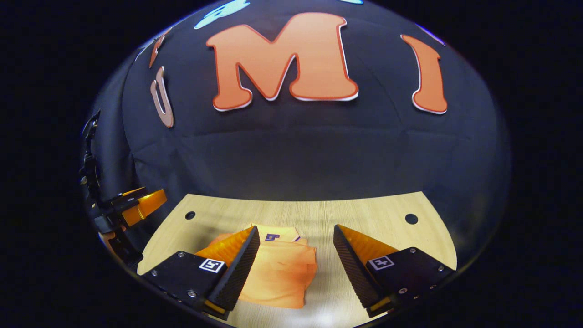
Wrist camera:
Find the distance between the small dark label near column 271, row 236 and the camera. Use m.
0.370 metres.
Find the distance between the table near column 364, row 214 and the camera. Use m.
0.398 metres.
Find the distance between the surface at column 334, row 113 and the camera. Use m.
0.294 metres.
